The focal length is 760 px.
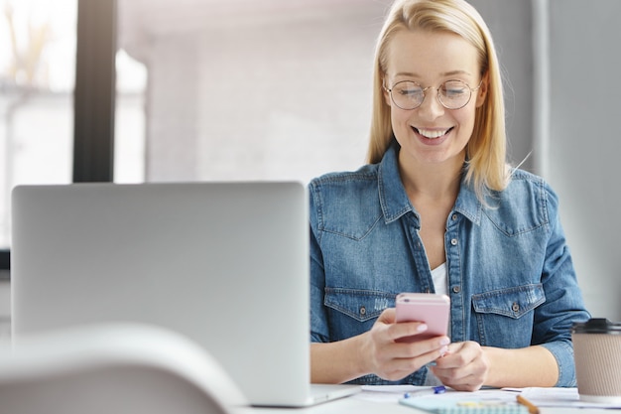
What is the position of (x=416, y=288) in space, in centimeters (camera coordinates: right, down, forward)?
(24, 18, 170)

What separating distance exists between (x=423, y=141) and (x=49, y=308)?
3.09 feet

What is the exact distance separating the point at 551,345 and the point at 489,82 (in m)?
0.62

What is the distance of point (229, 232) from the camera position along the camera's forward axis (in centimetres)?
102

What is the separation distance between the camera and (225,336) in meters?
1.01

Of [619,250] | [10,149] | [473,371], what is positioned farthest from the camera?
[10,149]

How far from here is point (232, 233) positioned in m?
1.02

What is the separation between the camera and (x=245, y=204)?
1021mm

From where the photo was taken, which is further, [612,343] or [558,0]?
[558,0]

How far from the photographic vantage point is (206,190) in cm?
103

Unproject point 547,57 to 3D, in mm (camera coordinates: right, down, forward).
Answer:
(805, -509, 2568)

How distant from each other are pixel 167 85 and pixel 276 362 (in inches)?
94.8

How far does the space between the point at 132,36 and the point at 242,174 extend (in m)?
0.76

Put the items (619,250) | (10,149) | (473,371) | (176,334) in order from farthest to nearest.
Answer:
1. (10,149)
2. (619,250)
3. (473,371)
4. (176,334)

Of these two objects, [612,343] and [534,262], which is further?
[534,262]

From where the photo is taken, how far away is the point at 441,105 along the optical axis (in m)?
1.67

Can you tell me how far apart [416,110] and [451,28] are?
0.66 feet

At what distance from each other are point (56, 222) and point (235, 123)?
2163 mm

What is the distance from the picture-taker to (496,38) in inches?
103

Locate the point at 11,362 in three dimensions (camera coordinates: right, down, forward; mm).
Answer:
(-156, 81, 394)

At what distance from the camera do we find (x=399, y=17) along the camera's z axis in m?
1.77

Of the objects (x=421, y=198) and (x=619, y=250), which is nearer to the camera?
(x=421, y=198)

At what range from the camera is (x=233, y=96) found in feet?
10.5
